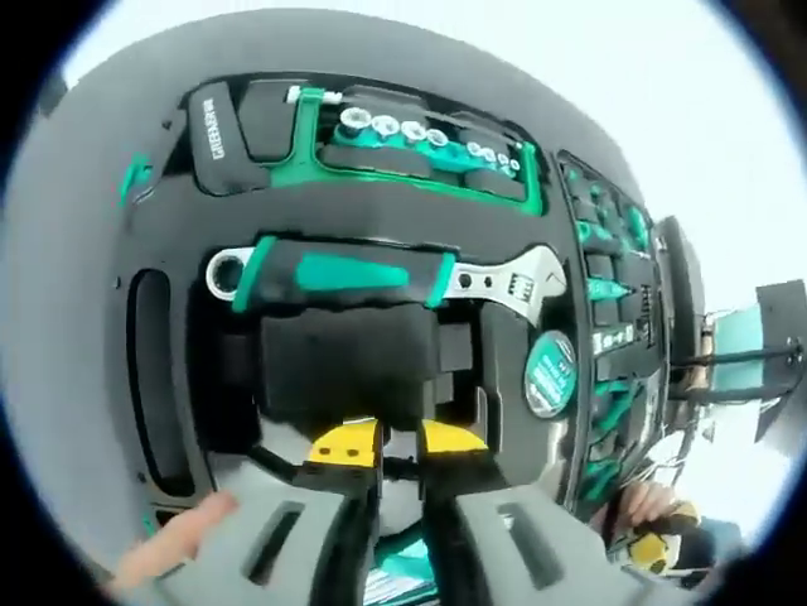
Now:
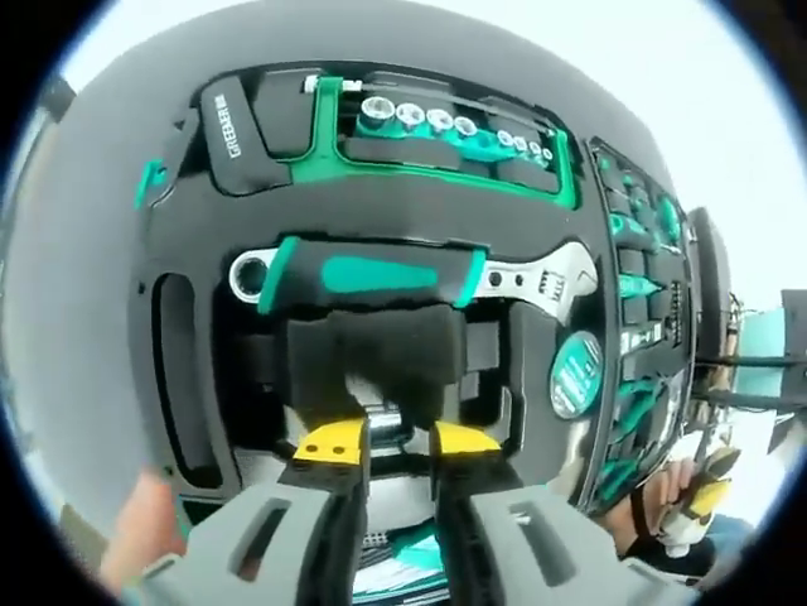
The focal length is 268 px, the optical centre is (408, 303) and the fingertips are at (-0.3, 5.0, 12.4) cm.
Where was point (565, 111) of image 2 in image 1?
[533, 126]
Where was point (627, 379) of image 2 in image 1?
[602, 379]
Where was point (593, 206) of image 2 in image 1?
[559, 213]
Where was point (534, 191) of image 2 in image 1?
[501, 198]
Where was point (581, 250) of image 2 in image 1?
[549, 254]
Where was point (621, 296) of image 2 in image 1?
[590, 298]
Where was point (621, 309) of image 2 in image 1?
[591, 311]
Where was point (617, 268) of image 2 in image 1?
[585, 271]
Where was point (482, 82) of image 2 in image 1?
[454, 98]
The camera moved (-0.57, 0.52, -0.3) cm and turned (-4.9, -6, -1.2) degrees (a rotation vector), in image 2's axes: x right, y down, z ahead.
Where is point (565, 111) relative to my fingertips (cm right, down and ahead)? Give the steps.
Match in image 1: (533, 126)
Lens distortion: too large to triangulate
Estimated depth ~ 16.1 cm
Right of the camera ~ 14.0 cm
Down from the camera ~ -17.0 cm
Offset = (right, down, depth) - fingertips = (14.0, -17.0, 16.1) - (-0.3, 5.0, 12.4) = (14.3, -22.0, 3.7) cm
Would the fingertips close on that exact spot? no
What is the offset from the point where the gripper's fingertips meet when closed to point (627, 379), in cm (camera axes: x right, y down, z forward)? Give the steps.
Match in image 1: (602, 379)
Lens distortion: too large to triangulate
Estimated depth ~ 15.6 cm
Right of the camera ~ 17.7 cm
Down from the camera ~ 6.2 cm
Offset = (right, down, depth) - fingertips = (17.7, 6.2, 15.6) - (-0.3, 5.0, 12.4) = (18.0, 1.2, 3.2) cm
Would the fingertips close on that exact spot? no
